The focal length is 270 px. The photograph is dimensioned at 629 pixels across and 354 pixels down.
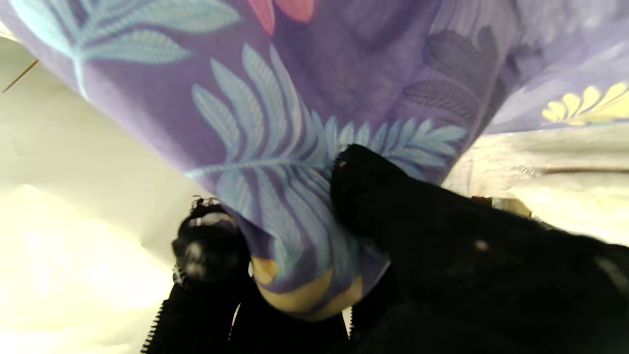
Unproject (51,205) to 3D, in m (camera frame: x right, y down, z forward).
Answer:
(-0.402, 0.041, 0.415)

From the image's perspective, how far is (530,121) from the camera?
0.948ft

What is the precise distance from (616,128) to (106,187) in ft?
2.31

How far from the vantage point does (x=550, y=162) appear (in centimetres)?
42.0

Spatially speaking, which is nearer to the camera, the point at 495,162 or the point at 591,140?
the point at 591,140

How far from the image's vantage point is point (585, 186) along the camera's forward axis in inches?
15.39

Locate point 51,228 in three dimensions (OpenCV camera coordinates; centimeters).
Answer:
(-40.6, 7.8, 41.9)

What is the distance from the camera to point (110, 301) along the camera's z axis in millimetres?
505

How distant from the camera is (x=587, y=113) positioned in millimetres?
250

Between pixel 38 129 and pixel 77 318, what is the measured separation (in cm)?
33.3

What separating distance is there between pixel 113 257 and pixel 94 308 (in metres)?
0.10

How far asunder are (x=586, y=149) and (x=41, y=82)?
0.79 meters

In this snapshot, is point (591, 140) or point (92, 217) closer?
point (591, 140)

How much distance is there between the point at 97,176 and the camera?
457 millimetres

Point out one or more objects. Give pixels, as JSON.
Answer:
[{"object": "pillowcase", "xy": [305, 147]}]

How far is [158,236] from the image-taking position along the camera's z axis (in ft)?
1.81

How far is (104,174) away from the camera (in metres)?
0.47

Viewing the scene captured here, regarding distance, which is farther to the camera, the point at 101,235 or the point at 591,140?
the point at 101,235
